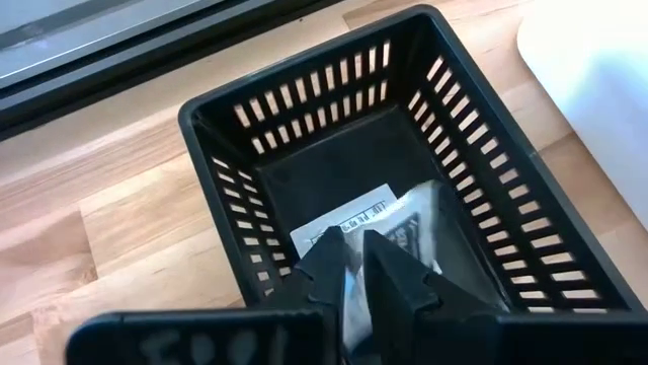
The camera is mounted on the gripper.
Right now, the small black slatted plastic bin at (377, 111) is 3 in from the gripper tips.
